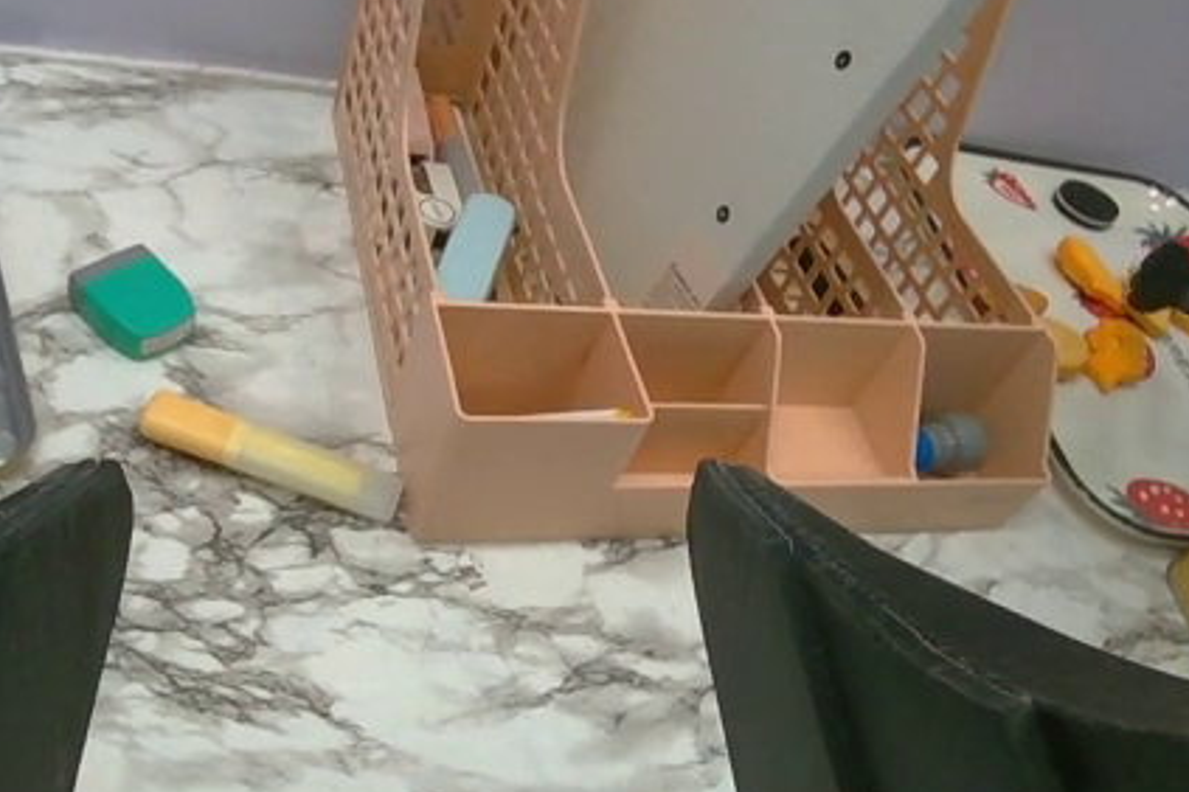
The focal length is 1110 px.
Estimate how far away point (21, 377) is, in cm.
49.1
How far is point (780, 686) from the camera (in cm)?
11.0
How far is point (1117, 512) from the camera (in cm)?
58.5
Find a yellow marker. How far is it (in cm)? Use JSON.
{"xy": [181, 422], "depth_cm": 47.9}
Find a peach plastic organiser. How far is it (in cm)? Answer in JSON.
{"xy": [507, 450], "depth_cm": 44.5}
